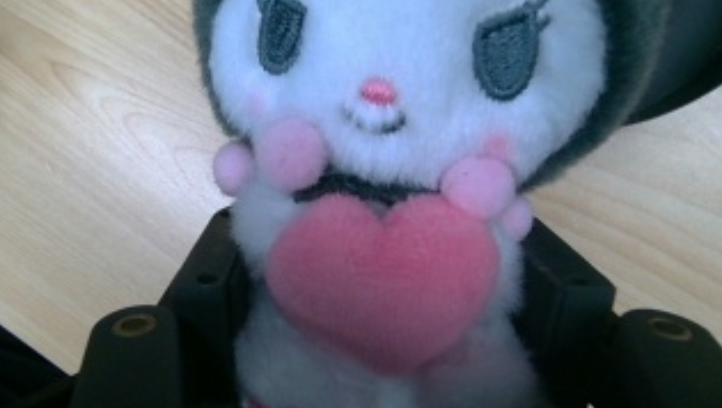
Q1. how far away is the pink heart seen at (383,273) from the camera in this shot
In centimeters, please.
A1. 5.9 centimeters

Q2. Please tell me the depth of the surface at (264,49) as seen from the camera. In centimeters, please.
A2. 6.0 centimeters

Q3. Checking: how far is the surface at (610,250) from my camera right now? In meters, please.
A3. 0.224 meters

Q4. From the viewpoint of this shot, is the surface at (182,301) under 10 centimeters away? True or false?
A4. True

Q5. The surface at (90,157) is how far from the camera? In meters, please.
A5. 0.242 meters

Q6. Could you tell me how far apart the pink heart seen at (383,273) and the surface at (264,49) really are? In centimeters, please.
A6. 3.1 centimeters

